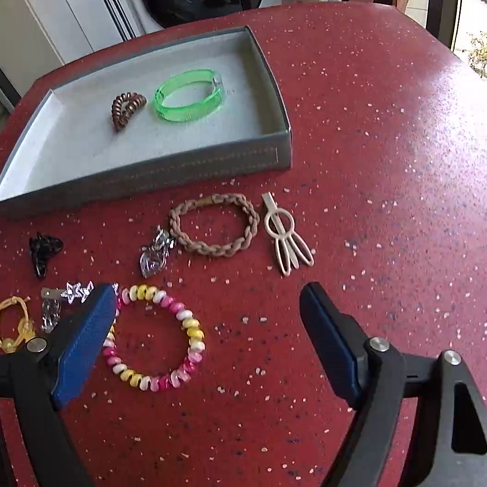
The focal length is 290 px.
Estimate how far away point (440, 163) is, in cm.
17.1
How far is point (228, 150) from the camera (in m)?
0.188
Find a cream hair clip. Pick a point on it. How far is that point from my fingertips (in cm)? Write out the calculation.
Where the fingertips would meet: pixel (208, 291), depth ≈ 12.9 cm
Cream hair clip: pixel (286, 237), depth ≈ 17.2 cm
Ahead = object depth - fingertip depth = 17.2 - 12.9 = 4.3 cm
Right of the fingertips ≈ 4.9 cm
Down from the fingertips ≈ -2.1 cm
Distance = √(ahead² + right² + down²) = √(4.3² + 4.9² + (-2.1)²) = 6.8 cm
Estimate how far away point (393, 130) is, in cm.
20.0
